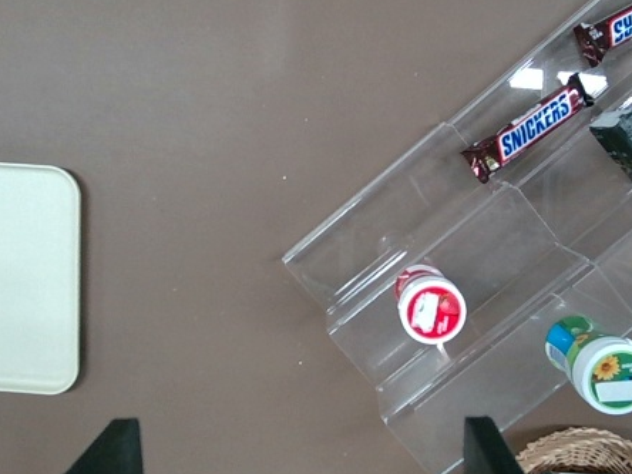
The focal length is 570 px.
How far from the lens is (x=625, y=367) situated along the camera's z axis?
1.208 ft

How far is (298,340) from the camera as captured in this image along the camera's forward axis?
0.62 metres

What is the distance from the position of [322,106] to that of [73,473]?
0.50 m

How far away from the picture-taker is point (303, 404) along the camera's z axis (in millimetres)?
627

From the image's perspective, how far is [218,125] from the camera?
594 mm

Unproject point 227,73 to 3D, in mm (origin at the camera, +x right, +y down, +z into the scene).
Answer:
(-92, -170, 586)

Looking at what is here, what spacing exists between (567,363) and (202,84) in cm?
43.2

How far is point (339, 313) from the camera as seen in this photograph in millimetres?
596

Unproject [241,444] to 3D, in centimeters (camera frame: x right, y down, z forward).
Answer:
(-8.3, 23.2, 64.1)

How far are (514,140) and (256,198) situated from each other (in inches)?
10.45

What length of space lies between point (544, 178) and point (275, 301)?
1.020 feet

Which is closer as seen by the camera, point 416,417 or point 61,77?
point 416,417

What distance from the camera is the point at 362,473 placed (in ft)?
2.08

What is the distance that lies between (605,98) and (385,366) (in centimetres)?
35.1

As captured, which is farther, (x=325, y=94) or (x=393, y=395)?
(x=325, y=94)

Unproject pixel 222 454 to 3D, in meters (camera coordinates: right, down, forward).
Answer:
(-0.104, 0.244, 0.644)

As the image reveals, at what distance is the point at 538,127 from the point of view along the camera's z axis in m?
0.50

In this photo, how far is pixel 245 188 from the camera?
0.60m

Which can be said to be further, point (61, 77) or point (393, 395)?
point (61, 77)

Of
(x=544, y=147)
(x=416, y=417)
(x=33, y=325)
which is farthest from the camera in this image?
(x=33, y=325)

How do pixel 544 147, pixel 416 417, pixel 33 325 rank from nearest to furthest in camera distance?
pixel 416 417 → pixel 544 147 → pixel 33 325

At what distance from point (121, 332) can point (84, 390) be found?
82mm

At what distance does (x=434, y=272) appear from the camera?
1.497 ft
